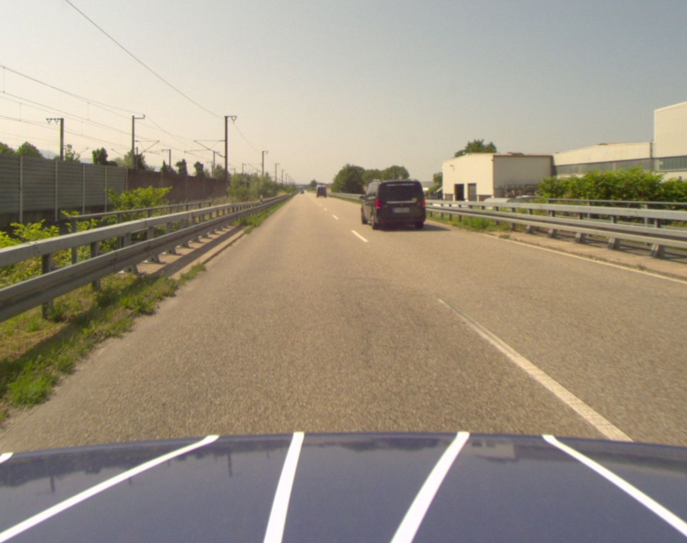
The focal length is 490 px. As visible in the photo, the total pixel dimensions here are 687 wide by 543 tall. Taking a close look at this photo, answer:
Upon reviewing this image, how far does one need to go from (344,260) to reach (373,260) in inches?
29.1

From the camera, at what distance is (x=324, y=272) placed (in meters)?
10.8

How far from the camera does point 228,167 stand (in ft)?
202

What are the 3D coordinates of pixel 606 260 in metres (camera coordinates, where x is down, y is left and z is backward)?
(-0.32, -5.70, -11.48)

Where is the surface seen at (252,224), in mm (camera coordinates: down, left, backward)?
(-2042, 4086, -20898)

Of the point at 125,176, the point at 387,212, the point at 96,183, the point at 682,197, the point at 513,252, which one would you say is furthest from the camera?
the point at 125,176

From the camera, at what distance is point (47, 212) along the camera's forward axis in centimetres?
1796

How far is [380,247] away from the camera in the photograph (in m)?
15.5

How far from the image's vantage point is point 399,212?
51.5 feet

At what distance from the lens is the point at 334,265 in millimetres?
11836

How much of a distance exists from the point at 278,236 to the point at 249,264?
6.42m

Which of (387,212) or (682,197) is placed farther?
(682,197)

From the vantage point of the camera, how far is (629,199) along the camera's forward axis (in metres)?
16.7

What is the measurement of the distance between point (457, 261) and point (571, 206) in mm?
7989

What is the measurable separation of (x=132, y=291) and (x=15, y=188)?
11991 millimetres

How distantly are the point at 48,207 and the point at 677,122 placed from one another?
57.8m

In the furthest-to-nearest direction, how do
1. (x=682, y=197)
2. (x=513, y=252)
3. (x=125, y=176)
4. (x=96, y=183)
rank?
(x=125, y=176)
(x=96, y=183)
(x=682, y=197)
(x=513, y=252)

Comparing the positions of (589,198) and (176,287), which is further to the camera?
(589,198)

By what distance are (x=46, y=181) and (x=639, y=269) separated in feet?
63.1

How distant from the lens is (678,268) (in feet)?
34.0

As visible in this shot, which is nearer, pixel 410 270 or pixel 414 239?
pixel 410 270

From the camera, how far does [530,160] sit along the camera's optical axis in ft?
237

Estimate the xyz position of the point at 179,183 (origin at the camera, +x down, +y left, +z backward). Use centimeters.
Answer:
(-692, 1322, -3696)
